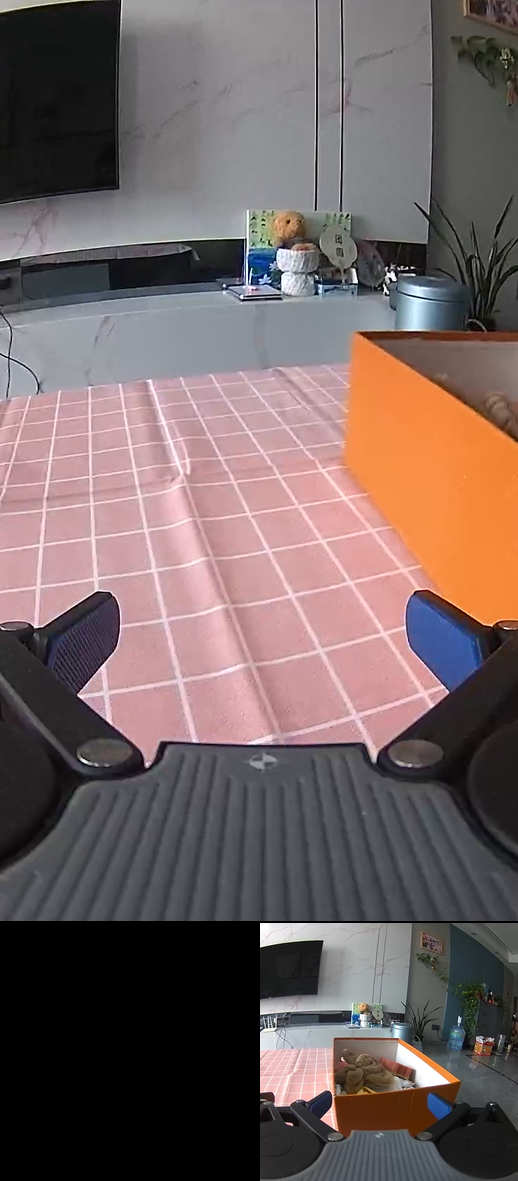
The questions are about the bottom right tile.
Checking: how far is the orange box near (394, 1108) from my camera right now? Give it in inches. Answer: Approximately 8.2 inches.
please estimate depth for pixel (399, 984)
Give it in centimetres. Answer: Approximately 191.2 centimetres.
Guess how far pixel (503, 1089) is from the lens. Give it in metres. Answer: Approximately 1.251 metres.
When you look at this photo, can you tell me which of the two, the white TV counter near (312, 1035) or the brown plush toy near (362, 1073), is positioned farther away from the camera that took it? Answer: The white TV counter.
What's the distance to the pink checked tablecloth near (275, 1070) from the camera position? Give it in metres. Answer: Approximately 0.407 metres.
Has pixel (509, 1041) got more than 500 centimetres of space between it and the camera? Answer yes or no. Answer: No.
